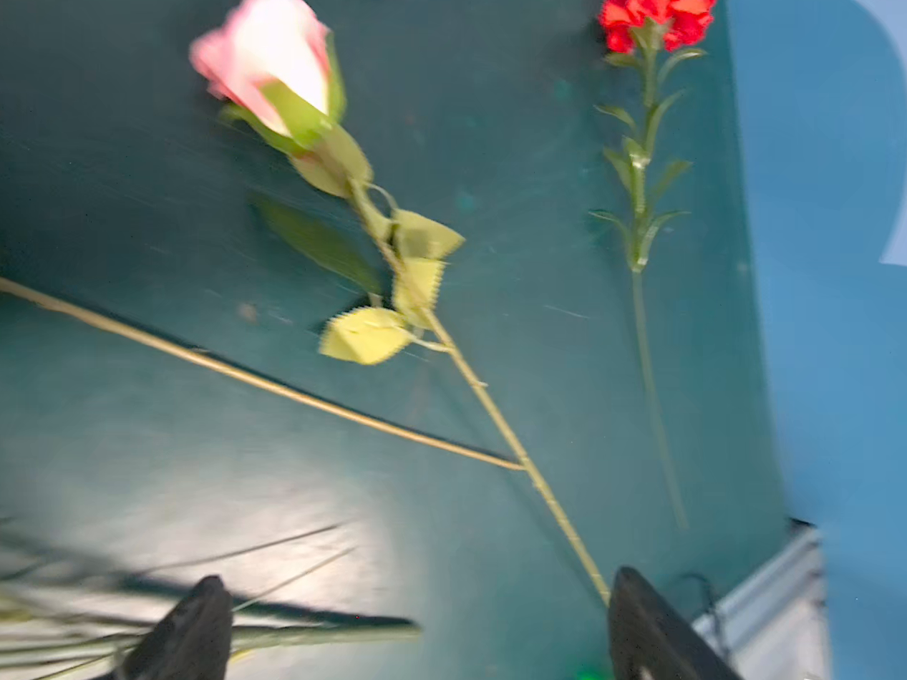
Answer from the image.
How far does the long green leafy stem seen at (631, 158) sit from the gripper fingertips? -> Approximately 316 millimetres
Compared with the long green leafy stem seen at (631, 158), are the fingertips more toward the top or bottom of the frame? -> Bottom
